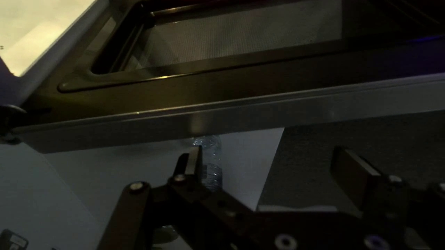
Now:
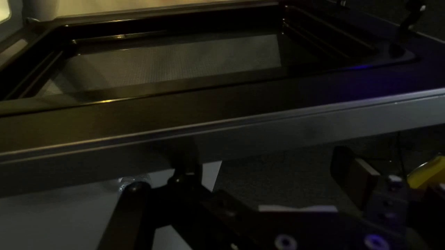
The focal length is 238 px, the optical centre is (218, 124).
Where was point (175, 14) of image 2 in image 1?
out of view
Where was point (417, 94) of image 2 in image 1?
out of view
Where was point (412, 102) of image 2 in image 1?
out of view
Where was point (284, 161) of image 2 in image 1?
[356, 122]
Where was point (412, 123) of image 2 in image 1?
out of view
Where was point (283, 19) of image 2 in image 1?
out of view
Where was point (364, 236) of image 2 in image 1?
on the gripper
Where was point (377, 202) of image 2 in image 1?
on the gripper
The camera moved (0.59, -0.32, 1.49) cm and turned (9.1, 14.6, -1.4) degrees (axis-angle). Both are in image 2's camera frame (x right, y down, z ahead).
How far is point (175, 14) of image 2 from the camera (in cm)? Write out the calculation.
In image 1: out of view, so can't triangulate
Depth by eye ≈ 28.8 cm
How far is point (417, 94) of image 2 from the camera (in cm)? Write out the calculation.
In image 1: out of view, so can't triangulate
Depth by eye ≈ 12.5 cm
